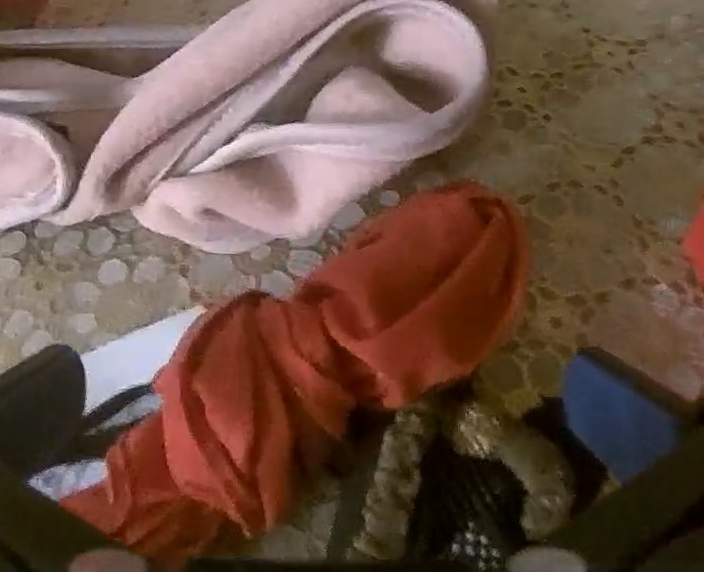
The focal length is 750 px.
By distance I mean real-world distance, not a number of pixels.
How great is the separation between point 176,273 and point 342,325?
0.100m

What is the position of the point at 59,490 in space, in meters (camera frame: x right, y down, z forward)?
(-0.085, 0.063, 0.204)

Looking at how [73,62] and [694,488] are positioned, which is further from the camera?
[73,62]

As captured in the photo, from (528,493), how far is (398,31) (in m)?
0.139

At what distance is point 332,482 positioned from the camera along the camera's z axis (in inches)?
8.12

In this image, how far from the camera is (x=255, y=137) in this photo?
20.8cm

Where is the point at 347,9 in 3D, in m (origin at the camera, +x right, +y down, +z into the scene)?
(-0.001, -0.083, 0.213)

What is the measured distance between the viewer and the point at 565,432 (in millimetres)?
193

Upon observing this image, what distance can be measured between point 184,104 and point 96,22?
138 mm

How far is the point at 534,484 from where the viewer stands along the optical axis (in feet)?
0.583

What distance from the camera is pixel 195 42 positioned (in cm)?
22.3

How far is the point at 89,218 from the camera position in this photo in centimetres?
23.7

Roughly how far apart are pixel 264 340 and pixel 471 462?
60mm

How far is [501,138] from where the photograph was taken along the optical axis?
27.5cm

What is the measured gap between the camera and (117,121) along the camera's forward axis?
0.732 ft

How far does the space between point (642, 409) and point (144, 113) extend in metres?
0.174

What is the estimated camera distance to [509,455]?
0.598 ft

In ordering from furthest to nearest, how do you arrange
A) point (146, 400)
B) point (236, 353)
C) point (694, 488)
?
point (146, 400) → point (236, 353) → point (694, 488)

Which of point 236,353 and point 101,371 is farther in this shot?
point 101,371

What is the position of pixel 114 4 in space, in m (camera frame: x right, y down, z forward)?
(-0.115, -0.133, 0.327)

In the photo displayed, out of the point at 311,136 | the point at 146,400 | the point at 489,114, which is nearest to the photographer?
the point at 311,136

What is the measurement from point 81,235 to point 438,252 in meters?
0.144
